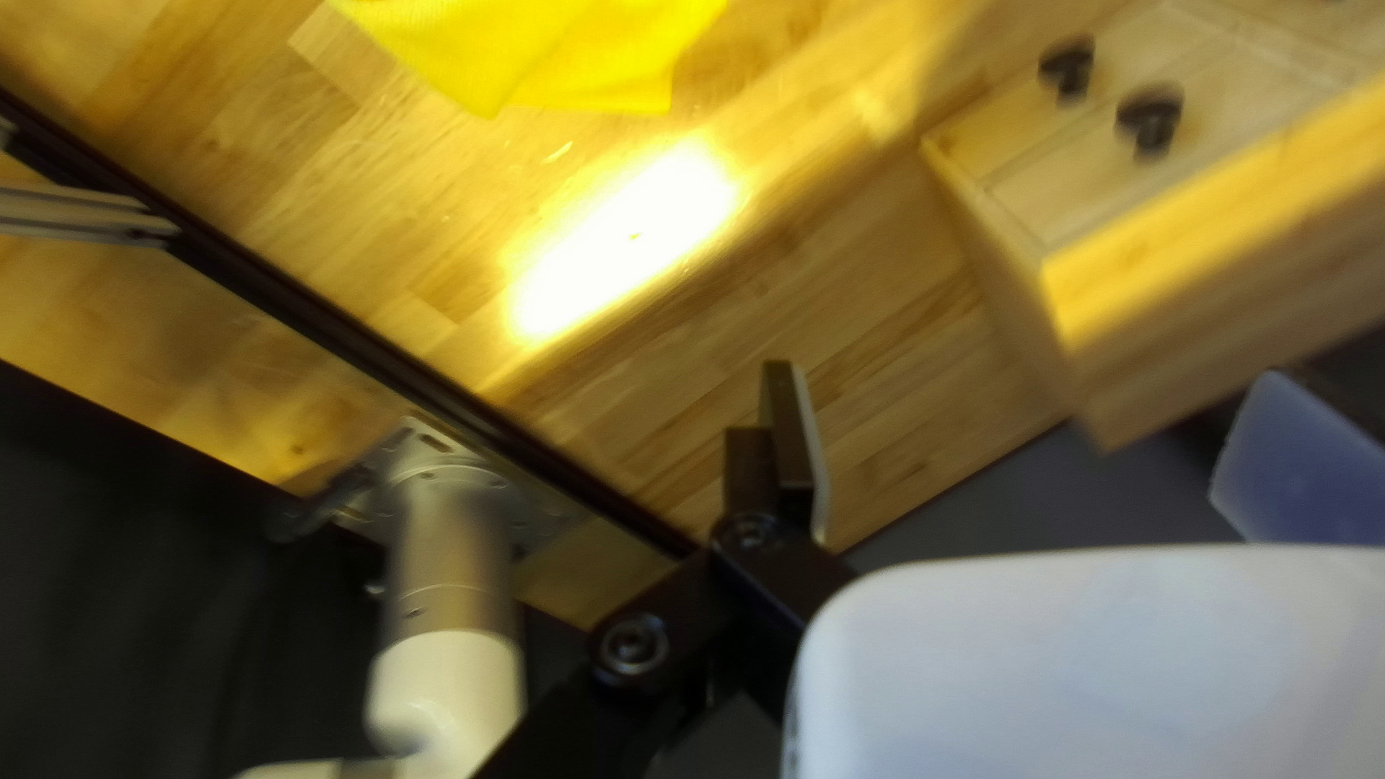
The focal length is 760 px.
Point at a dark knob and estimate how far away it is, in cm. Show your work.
Position in the image: (1151, 109)
Opposite edges: (1150, 87), (1150, 157)
Size in the image = 157 - 87 = 70 px
True size ≈ 3.9 cm
Distance = focal length × true size / size in the image = 760 × 3.9 / 70 = 42.3 cm
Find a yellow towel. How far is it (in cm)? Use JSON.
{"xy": [574, 55], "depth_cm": 41.1}
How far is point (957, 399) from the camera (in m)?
0.70
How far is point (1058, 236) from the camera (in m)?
0.41
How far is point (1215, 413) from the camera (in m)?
0.67
